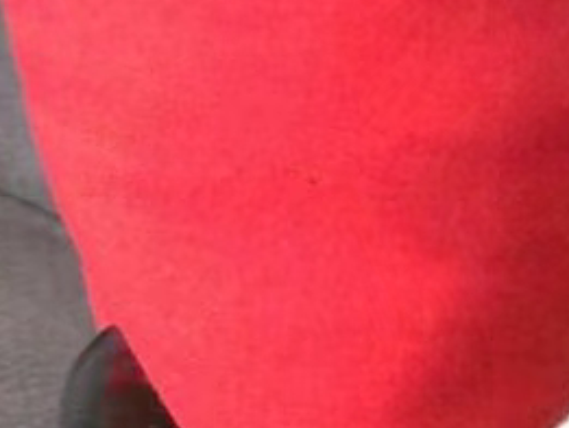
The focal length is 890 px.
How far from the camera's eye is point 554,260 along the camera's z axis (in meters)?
0.057

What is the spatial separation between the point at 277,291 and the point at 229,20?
1.8 centimetres

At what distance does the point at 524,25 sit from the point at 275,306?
2.3 centimetres

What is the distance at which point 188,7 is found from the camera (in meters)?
0.059

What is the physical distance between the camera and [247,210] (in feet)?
0.190

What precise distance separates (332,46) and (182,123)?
0.011 m

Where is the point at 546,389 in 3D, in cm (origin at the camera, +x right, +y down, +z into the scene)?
(1.7, 1.2, 5.9)

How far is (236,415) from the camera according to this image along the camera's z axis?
5.8 centimetres

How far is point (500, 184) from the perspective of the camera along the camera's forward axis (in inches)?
2.20

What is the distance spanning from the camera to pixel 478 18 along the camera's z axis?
0.183 feet

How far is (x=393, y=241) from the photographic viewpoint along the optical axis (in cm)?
5.5

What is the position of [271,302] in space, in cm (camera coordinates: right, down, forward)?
(-0.1, 0.6, 5.7)

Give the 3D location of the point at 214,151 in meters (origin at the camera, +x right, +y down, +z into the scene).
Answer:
(-0.005, -0.004, 0.059)

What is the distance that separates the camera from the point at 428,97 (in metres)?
0.056

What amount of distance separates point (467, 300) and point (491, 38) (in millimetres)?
16

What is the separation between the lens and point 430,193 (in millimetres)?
55
